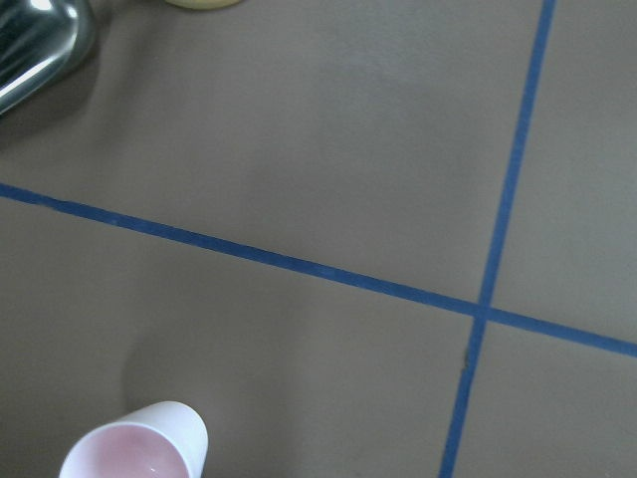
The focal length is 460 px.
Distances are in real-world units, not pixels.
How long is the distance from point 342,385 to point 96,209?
0.753 feet

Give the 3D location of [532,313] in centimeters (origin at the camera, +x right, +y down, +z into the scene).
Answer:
(16.0, 5.7, 34.6)

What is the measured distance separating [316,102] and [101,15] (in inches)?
7.13

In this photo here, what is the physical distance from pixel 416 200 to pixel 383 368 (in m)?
0.129

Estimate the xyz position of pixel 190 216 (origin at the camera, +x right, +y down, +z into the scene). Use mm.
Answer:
(-98, -16, 351)

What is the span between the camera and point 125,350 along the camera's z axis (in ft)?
1.133

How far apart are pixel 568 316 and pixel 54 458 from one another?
39.9 centimetres

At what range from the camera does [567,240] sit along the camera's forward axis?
350 mm

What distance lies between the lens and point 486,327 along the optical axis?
0.346 meters

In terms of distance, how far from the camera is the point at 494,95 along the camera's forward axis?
0.357 m

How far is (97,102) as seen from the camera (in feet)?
1.164

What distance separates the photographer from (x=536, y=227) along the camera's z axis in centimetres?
35.0

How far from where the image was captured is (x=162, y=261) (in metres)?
0.349

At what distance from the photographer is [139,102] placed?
1.167 ft

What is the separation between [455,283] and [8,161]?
13.94 inches

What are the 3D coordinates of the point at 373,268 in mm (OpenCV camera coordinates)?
(41, 23, 348)

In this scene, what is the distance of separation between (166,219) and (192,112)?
85mm

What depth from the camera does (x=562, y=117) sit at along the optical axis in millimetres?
356
